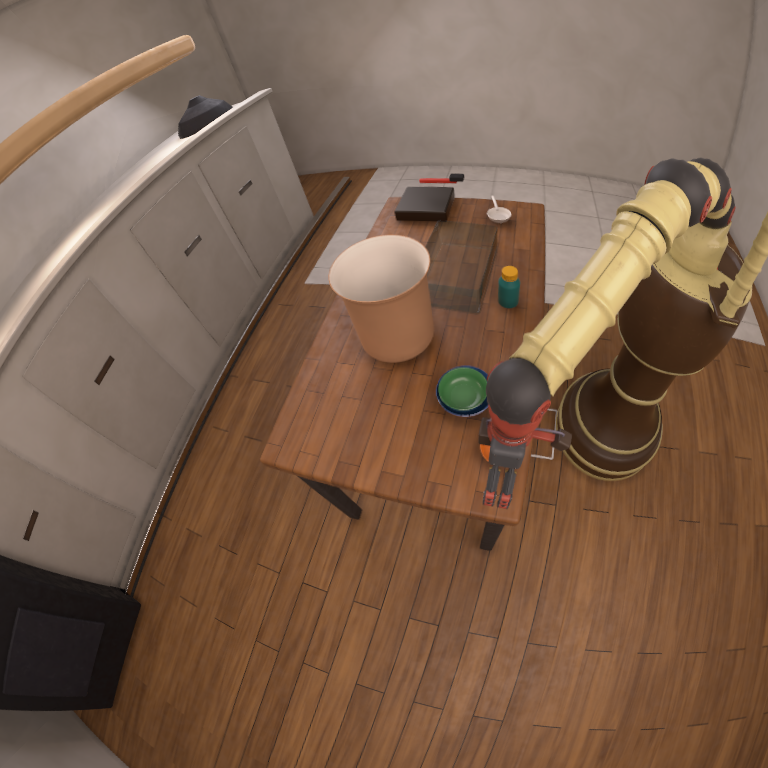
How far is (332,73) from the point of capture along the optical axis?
8.807 ft

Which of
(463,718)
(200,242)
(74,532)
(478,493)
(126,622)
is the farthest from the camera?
(200,242)

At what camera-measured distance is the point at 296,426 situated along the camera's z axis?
1061mm

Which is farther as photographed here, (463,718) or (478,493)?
(463,718)

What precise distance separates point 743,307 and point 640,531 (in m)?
1.133

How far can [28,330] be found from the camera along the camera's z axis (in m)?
1.108

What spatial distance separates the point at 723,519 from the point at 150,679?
10.141 ft

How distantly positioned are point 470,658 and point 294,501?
1117 millimetres

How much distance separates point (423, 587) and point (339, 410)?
0.947 metres

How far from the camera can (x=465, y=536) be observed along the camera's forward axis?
1.554m

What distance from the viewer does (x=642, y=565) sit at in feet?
4.187

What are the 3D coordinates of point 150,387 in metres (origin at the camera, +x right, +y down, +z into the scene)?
(-1.301, 0.020, 1.841)

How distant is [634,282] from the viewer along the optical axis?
38.3cm

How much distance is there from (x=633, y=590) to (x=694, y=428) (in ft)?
2.990

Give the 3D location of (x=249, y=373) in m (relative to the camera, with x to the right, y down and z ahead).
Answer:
(-0.861, -0.067, 2.325)

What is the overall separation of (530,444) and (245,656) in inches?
63.82

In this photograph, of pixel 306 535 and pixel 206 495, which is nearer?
pixel 306 535

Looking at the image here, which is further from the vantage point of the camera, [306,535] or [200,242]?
[200,242]

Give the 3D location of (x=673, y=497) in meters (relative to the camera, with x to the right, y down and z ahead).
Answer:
(1.383, 0.542, 1.388)

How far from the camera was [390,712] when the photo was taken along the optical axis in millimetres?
1178

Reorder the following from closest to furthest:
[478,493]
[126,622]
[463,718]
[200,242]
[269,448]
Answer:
[478,493], [269,448], [463,718], [126,622], [200,242]

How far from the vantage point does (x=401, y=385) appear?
1.063 meters

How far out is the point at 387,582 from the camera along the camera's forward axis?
59.45 inches
